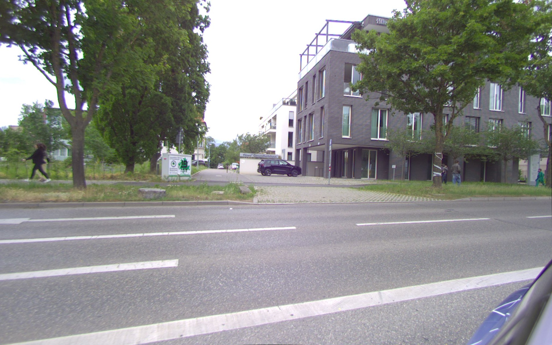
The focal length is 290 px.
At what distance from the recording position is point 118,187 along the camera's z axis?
10836 mm

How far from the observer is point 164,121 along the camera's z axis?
16.5 m

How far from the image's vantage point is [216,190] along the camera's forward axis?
1197 cm

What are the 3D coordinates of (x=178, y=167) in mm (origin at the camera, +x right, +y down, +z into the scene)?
(-5220, -80, 15926)

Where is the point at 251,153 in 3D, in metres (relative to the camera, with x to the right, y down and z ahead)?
(-2.37, -1.67, 31.96)

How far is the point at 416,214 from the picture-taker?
27.5 ft

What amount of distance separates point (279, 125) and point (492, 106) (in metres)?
24.9

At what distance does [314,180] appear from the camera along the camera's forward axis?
2077 cm

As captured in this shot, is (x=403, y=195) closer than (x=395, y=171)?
Yes

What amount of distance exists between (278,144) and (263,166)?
15.6 meters

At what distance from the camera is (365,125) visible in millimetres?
24507

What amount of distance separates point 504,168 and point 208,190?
29974 mm

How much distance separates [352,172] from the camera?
27.3 metres

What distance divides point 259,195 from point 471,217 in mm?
6805

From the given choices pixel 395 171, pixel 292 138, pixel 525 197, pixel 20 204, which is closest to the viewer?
pixel 20 204

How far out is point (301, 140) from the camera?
31655mm

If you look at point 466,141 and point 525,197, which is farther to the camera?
point 466,141

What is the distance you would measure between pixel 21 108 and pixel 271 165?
59334 millimetres

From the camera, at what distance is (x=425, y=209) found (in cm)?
922

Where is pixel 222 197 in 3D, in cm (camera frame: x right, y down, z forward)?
(-169, 95, 979)

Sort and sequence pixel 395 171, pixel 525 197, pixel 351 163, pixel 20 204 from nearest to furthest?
pixel 20 204 < pixel 525 197 < pixel 395 171 < pixel 351 163

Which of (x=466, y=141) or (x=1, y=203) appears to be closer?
(x=1, y=203)

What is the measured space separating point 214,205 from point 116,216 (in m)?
2.69
